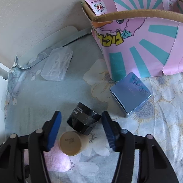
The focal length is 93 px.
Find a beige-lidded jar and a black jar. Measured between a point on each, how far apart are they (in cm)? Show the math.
Beige-lidded jar: pixel (70, 145), depth ≈ 10.4 cm
Black jar: pixel (83, 120), depth ≈ 10.4 cm
Difference in the image plane ≈ 4.0 cm
Depth difference = 10.4 - 10.4 = 0.0 cm
Distance = √(difference in the image plane² + depth difference²) = √(4.0² + 0.0²) = 4.0 cm
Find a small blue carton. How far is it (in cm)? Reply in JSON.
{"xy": [130, 94], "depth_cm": 9.2}
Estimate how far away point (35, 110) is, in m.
0.193
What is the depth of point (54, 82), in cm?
19.9
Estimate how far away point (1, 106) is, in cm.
22.6
